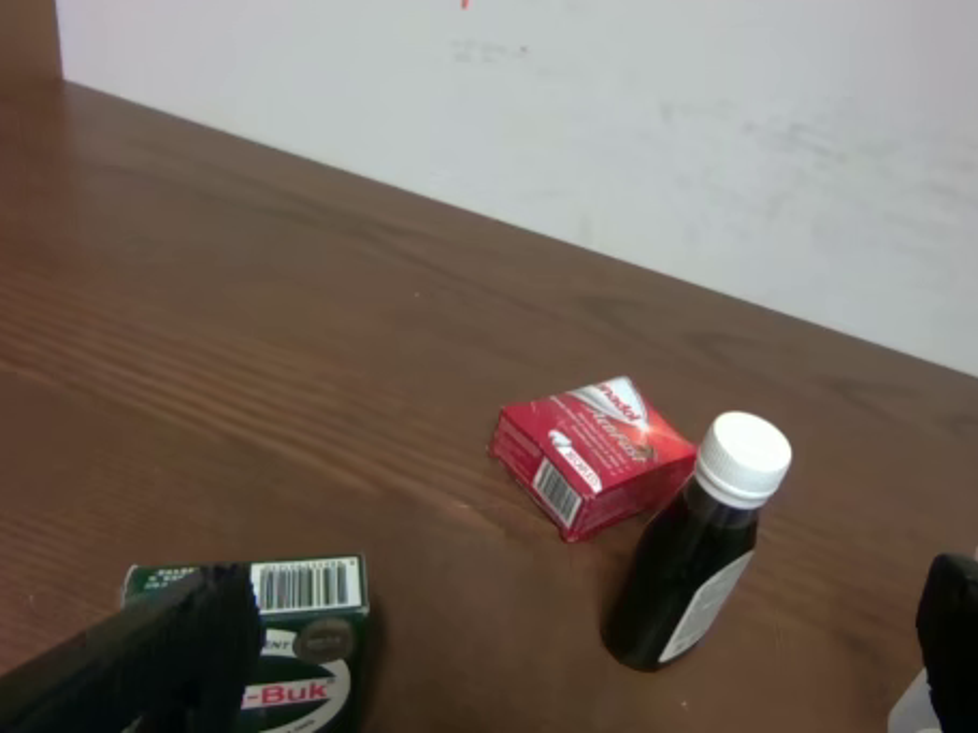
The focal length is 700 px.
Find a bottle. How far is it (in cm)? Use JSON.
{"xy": [693, 551], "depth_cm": 25.6}
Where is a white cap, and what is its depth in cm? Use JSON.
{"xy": [746, 452], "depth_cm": 24.3}
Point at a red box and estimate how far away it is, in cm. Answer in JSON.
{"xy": [598, 456], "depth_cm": 33.3}
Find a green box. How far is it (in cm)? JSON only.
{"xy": [301, 697], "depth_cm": 21.7}
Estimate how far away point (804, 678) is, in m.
0.302
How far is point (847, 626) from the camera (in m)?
0.335
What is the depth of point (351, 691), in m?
0.226
